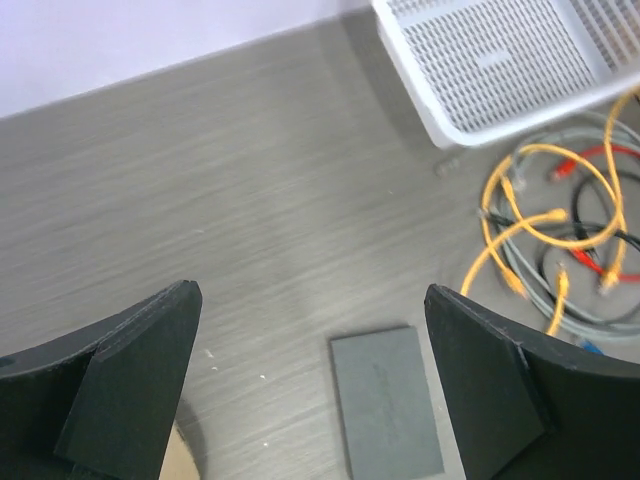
Query: what depth is the spot at (x=484, y=454) at
(1) 0.8 inches (2) 1.8 inches (3) 8.5 inches (4) 3.9 inches
Result: (4) 3.9 inches
Query: What's the camera depth reading for the spot at (x=99, y=32)?
(1) 16.6 inches (2) 71.5 inches (3) 43.9 inches (4) 27.0 inches
Result: (1) 16.6 inches
Query: Depth estimate for the spot at (x=187, y=276), please.
(1) 17.8 inches (2) 7.5 inches (3) 11.6 inches (4) 27.5 inches
Result: (1) 17.8 inches
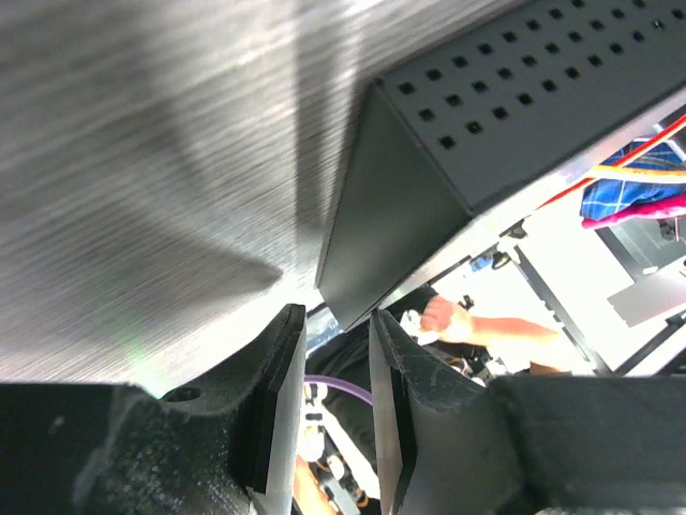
Query: what depth is the spot at (x=465, y=54) at
(1) 1.2 inches (2) 2.5 inches
Result: (2) 2.5 inches
Query: What's the camera depth reading for the spot at (x=263, y=324)?
(1) 8.4 inches (2) 13.8 inches (3) 37.1 inches (4) 22.6 inches
Result: (1) 8.4 inches
Query: Depth estimate for the spot at (x=159, y=275), please.
(1) 3.1 inches (2) 1.2 inches (3) 4.9 inches (4) 1.9 inches
Result: (1) 3.1 inches
